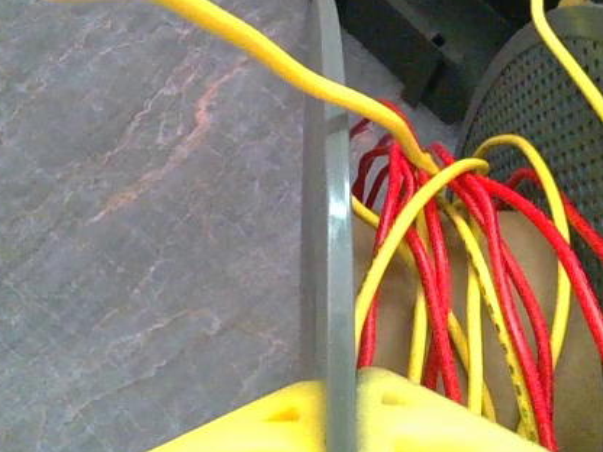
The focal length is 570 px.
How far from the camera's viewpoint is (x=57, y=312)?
352mm

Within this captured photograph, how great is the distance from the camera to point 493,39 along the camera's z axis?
40.9 centimetres

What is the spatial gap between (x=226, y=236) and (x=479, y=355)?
0.270m

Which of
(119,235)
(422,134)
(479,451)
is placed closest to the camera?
(479,451)

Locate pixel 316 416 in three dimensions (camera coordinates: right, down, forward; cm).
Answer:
(0.2, 2.5, 7.7)

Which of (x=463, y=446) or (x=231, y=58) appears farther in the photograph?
(x=231, y=58)

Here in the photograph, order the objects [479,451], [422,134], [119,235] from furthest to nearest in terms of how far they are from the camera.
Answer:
[422,134]
[119,235]
[479,451]

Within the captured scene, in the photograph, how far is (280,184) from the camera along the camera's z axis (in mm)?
377

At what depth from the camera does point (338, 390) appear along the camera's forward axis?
2.60 inches

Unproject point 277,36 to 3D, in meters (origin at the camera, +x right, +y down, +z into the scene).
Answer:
(-0.017, -0.136, 0.405)

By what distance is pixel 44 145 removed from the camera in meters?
0.378

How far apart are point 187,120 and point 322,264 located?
1.090 feet

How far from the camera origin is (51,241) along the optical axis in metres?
0.362

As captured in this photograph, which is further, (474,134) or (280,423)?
(474,134)

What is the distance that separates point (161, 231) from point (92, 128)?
0.086 m

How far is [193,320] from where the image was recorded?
35.3 cm

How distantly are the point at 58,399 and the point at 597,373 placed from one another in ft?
1.004

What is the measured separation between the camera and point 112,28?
0.403 metres

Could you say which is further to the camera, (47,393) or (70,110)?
(70,110)

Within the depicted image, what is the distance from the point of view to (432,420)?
7.4 cm

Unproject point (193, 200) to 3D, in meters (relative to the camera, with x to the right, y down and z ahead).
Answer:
(-0.069, -0.017, 0.372)

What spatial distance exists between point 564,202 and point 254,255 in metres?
0.254

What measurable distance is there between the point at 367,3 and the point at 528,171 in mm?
249
